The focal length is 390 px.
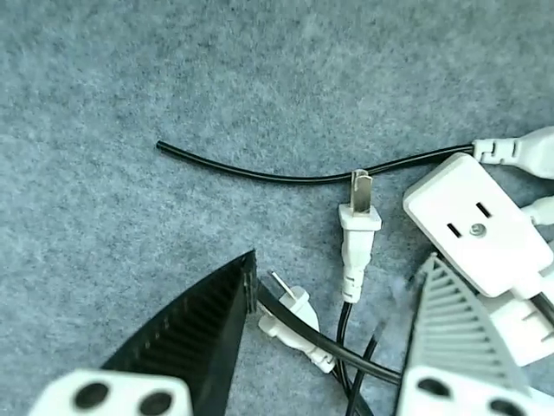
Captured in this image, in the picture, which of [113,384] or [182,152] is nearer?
[113,384]

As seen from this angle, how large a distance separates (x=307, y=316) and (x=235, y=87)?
0.10 meters

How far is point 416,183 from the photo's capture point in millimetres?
150

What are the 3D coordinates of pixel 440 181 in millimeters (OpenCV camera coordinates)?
(56, -9, 134)

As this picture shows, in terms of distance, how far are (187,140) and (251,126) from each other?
26mm

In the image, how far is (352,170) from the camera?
0.509ft

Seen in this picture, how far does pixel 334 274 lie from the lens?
0.17 m

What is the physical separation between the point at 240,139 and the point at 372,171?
0.05 meters

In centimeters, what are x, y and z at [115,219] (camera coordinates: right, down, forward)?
(-6.9, 0.5, 16.7)

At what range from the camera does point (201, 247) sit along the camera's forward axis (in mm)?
167

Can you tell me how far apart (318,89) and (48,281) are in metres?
0.14

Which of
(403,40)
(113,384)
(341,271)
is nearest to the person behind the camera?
(113,384)

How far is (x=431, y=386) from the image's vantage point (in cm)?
7.5

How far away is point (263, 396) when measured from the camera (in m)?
0.18

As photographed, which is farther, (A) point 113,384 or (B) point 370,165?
(B) point 370,165

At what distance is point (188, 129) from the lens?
15.6cm

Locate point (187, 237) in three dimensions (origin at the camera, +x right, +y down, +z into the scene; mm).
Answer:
(-38, 12, 167)

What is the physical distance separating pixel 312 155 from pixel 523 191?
0.08 metres

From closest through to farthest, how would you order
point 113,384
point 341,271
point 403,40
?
point 113,384
point 403,40
point 341,271

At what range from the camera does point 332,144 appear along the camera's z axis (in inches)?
6.02

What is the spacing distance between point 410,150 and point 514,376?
9.3 cm

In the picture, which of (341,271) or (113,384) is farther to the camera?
(341,271)

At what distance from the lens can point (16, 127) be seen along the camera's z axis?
0.16m
